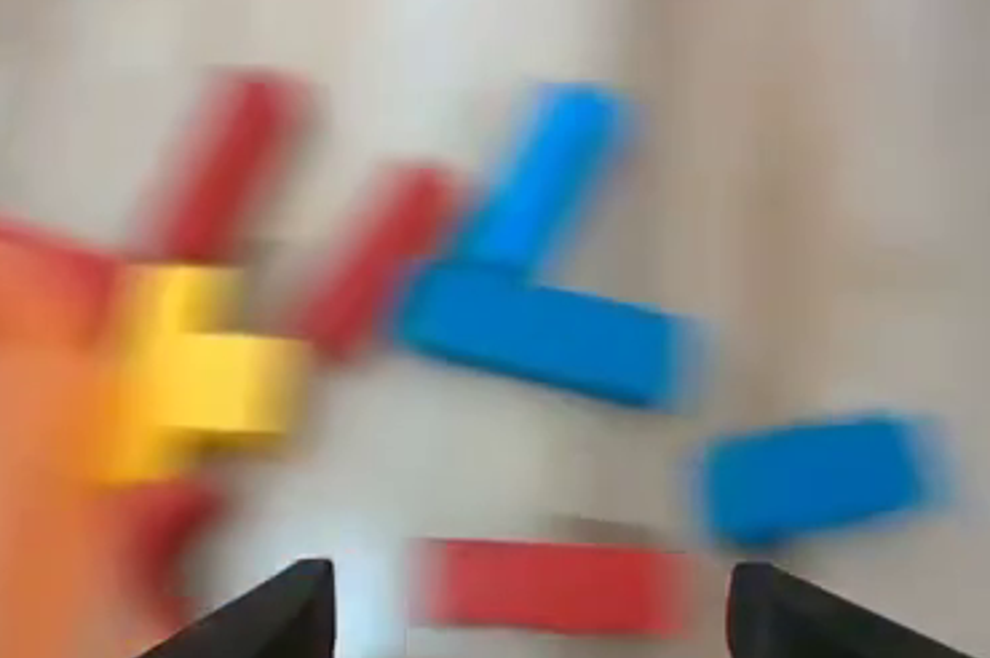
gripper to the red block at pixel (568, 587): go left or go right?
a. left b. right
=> b
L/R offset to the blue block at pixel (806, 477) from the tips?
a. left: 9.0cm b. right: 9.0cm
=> b
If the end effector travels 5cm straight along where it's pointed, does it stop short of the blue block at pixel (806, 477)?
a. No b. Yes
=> b
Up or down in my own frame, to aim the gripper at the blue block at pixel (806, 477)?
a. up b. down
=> b
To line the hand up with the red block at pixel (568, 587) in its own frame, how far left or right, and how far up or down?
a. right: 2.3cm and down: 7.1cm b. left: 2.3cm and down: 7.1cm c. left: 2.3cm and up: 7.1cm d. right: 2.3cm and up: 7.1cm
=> a
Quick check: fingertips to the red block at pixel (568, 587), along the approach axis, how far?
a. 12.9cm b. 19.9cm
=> a
